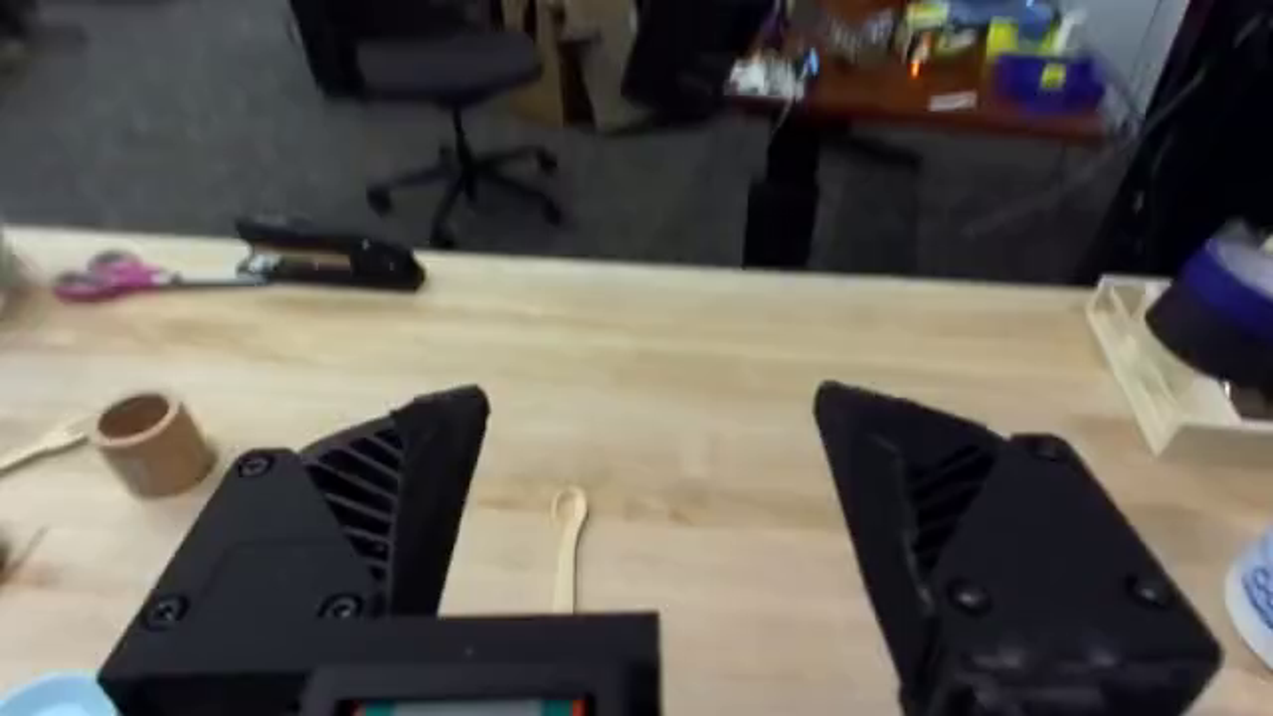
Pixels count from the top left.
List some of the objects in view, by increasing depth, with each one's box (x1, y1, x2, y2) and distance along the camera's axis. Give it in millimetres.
- brown wooden cup: [90, 392, 215, 497]; 491 mm
- wooden spoon: [551, 487, 589, 613]; 512 mm
- cream plastic tray: [1086, 276, 1273, 465]; 542 mm
- black stapler: [235, 217, 426, 292]; 701 mm
- pink scissors: [52, 251, 267, 302]; 713 mm
- blue plastic bin: [993, 54, 1106, 111]; 1290 mm
- brown desk: [744, 0, 1106, 268]; 1546 mm
- black office chair: [358, 30, 563, 249]; 2053 mm

